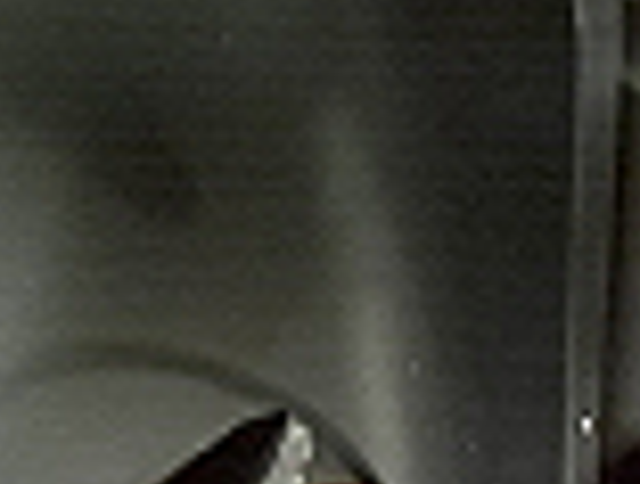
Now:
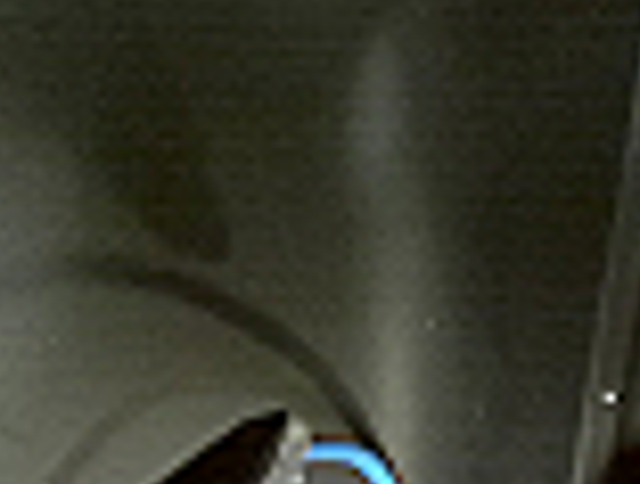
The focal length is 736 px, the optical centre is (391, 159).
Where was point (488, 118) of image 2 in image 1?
[445, 183]
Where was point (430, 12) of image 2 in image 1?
[381, 90]
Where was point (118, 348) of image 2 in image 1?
[122, 427]
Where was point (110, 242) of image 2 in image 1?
[104, 333]
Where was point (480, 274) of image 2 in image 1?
[455, 323]
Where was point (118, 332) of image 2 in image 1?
[121, 412]
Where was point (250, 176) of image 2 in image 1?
[229, 257]
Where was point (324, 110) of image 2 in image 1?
[292, 189]
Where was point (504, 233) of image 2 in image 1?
[472, 285]
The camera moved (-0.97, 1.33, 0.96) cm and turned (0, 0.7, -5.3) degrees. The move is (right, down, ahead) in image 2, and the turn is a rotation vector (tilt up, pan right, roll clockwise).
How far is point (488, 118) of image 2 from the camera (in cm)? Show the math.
Match in image 1: (445, 183)
Lens distortion: small
With the camera's turn undone = (445, 183) rotated by (0, -0.7, 5.3) degrees = (434, 187)
Shift in y = 187 - 118 = 69 px
Pixels from centre = 187 - 159 = 28 px
Depth = (focal length * move down - pixels from centre * move ahead) / shift = (736 * 1.33 - 28 * 0.96) / 69 = (978.88 - 26.88) / 69 = 952 / 69 = 13.8 cm
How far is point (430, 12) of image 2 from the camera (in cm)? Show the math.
Match in image 1: (381, 90)
Lens distortion: small
With the camera's turn undone = (381, 90) rotated by (0, -0.7, 5.3) degrees = (378, 89)
Shift in y = 89 - 12 = 77 px
Pixels from centre = 89 - 159 = -70 px
Depth = (focal length * move down - pixels from centre * move ahead) / shift = (736 * 1.33 - (-70) * 0.96) / 77 = (978.88 - (-67.2)) / 77 = 1046.08 / 77 = 13.6 cm
